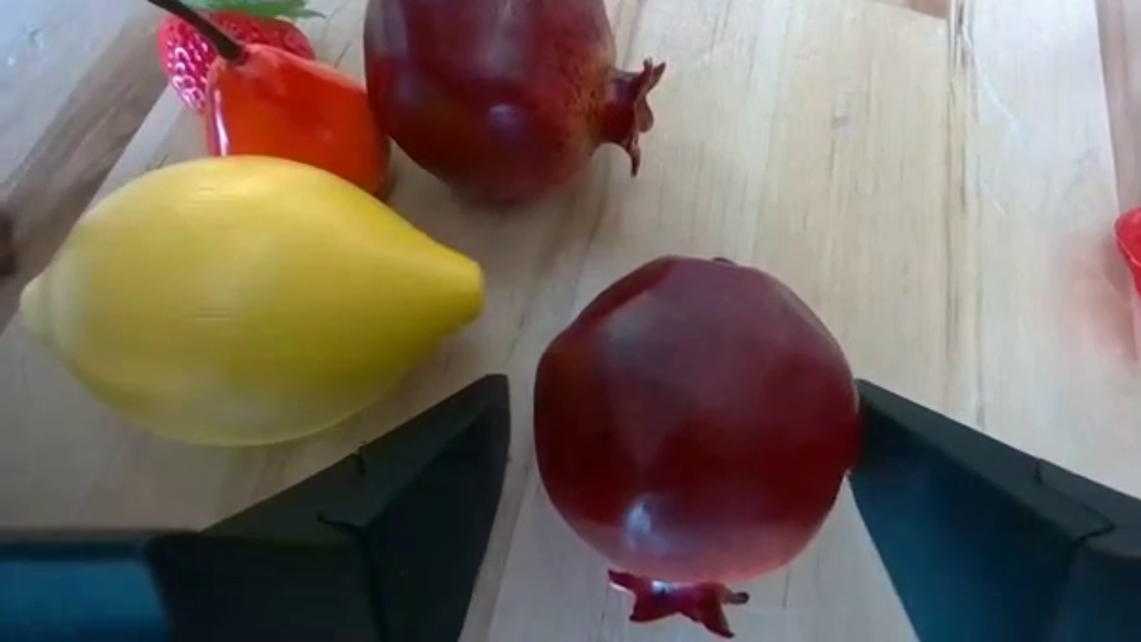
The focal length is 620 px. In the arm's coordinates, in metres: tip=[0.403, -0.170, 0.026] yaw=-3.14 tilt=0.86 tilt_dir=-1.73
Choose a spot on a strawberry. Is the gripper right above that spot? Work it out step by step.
Strawberry: at (187, 63)
Where the gripper would land: (670, 412)
Gap right in the image ≈ -0.098 m
Gap up in the image ≈ 0.065 m
Image right, in the arm's axes = (cos(yaw), sin(yaw)) = (cos(-3.14), sin(-3.14)) = (-1.000, -0.002)
Image up, in the arm's axes = (-sin(yaw), cos(yaw)) = (0.002, -1.000)
Move = gap right × image right + gap up × image up = -0.098 × (-1.000, -0.002) + 0.065 × (0.002, -1.000) = (0.098, -0.065) m
Goal = tip + move = (0.403, -0.170) + (0.098, -0.065) = (0.501, -0.235) m
Distance to move = √(0.098² + (-0.065)²) = 0.118 m
Lined up (within 0.02 m)? 0.118 ≥ 0.02, so no
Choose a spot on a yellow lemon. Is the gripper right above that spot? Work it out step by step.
Yellow lemon: at (250, 300)
Where the gripper would land: (670, 412)
Gap right in the image ≈ -0.067 m
Gap up in the image ≈ 0.008 m
Image right, in the arm's axes = (cos(yaw), sin(yaw)) = (cos(-3.14), sin(-3.14)) = (-1.000, -0.002)
Image up, in the arm's axes = (-sin(yaw), cos(yaw)) = (0.002, -1.000)
Move = gap right × image right + gap up × image up = -0.067 × (-1.000, -0.002) + 0.008 × (0.002, -1.000) = (0.067, -0.008) m
Goal = tip + move = (0.403, -0.170) + (0.067, -0.008) = (0.470, -0.178) m
Distance to move = √(0.067² + (-0.008)²) = 0.067 m
Lined up (within 0.02 m)? 0.067 ≥ 0.02, so no
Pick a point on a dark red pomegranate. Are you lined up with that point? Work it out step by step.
Dark red pomegranate: at (696, 441)
Where the gripper would land: (670, 412)
Gap right in the image ≈ -0.005 m, ignoring height (the point only appears right of the landing spot because of the viewpoint)
Gap up in the image ≈ -0.013 m
Image right, in the arm's axes = (cos(yaw), sin(yaw)) = (cos(-3.14), sin(-3.14)) = (-1.000, -0.002)
Image up, in the arm's axes = (-sin(yaw), cos(yaw)) = (0.002, -1.000)
Move = gap right × image right + gap up × image up = -0.005 × (-1.000, -0.002) + (-0.013) × (0.002, -1.000) = (0.005, 0.013) m
Goal = tip + move = (0.403, -0.170) + (0.005, 0.013) = (0.408, -0.157) m
Distance to move = √(0.005² + 0.013²) = 0.014 m
Lined up (within 0.02 m)? 0.014 < 0.02, so yes
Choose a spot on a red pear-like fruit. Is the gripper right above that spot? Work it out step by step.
Red pear-like fruit: at (296, 113)
Where the gripper would land: (670, 412)
Gap right in the image ≈ -0.070 m
Gap up in the image ≈ 0.045 m
Image right, in the arm's axes = (cos(yaw), sin(yaw)) = (cos(-3.14), sin(-3.14)) = (-1.000, -0.002)
Image up, in the arm's axes = (-sin(yaw), cos(yaw)) = (0.002, -1.000)
Move = gap right × image right + gap up × image up = -0.070 × (-1.000, -0.002) + 0.045 × (0.002, -1.000) = (0.070, -0.045) m
Goal = tip + move = (0.403, -0.170) + (0.070, -0.045) = (0.473, -0.215) m
Distance to move = √(0.070² + (-0.045)²) = 0.083 m
Lined up (within 0.02 m)? 0.083 ≥ 0.02, so no
